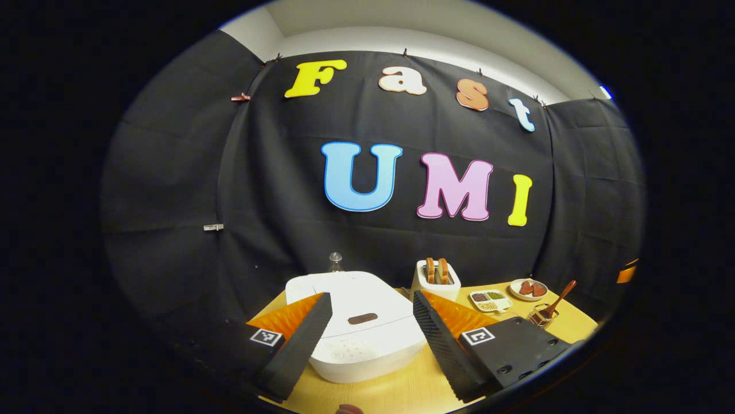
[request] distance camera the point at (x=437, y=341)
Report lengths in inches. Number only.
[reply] 2.9
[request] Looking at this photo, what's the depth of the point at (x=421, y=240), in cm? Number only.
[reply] 74.7
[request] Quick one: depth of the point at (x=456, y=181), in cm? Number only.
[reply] 72.1
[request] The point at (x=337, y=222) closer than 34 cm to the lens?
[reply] Nope.
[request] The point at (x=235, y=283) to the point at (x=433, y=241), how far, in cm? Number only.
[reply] 100.6
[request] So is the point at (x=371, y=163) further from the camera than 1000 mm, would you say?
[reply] Nope.
